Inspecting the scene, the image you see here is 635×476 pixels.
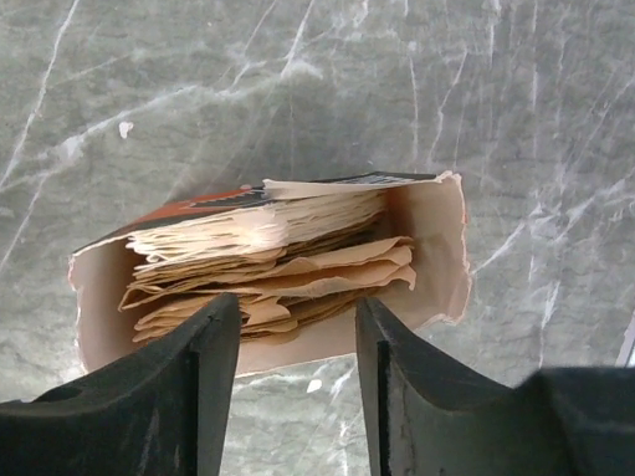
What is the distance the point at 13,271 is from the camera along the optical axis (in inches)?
11.45

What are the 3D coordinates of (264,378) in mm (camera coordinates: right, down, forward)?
(-34, 90, 311)

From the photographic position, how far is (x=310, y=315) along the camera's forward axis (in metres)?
0.203

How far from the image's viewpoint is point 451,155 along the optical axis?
0.968 ft

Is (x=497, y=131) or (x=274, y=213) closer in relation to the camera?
(x=274, y=213)

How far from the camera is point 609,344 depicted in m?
0.323

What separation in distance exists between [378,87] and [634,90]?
157 mm

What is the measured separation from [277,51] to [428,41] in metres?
0.087

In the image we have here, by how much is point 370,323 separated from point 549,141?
0.236m

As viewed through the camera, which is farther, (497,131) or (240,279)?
(497,131)

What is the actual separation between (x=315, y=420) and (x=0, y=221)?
228mm

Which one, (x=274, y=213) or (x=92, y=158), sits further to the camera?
(x=92, y=158)

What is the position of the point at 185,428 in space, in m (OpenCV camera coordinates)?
(-0.023, 0.034, 0.086)

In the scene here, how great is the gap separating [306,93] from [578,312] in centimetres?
22.4

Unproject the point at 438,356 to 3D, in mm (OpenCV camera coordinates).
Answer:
(23, 23, 94)

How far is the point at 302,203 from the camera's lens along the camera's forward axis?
19.1 cm

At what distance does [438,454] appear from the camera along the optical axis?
4.9 centimetres

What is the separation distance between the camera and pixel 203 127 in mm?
283

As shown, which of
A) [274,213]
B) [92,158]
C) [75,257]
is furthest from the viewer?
[92,158]

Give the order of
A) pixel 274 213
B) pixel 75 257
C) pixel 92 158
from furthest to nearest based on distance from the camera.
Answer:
pixel 92 158 → pixel 274 213 → pixel 75 257

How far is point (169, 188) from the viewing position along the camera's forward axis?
288 millimetres

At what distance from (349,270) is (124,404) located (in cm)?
12.7

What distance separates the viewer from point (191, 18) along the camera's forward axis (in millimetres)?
273
